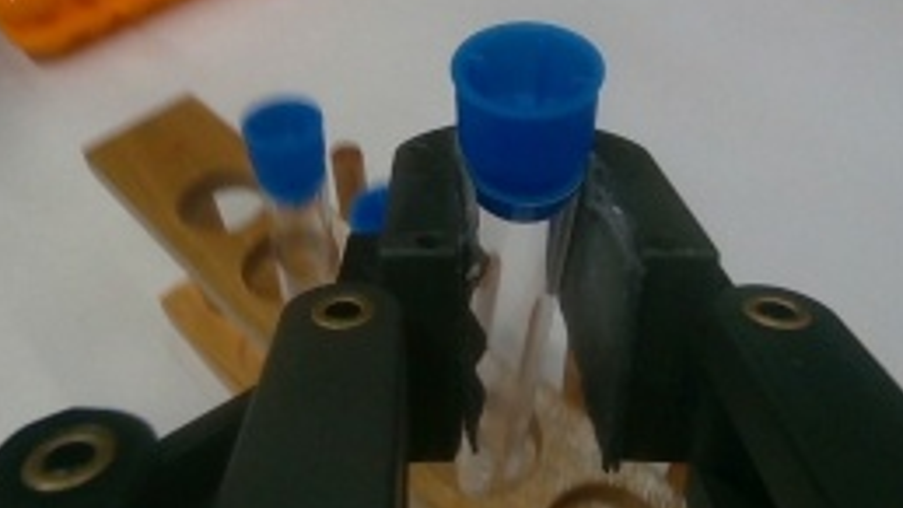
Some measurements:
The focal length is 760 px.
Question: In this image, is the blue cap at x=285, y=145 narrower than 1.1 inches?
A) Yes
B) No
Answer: A

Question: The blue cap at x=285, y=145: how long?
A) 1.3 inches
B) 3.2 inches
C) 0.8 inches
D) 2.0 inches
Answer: C

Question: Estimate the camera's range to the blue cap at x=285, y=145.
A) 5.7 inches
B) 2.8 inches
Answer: A

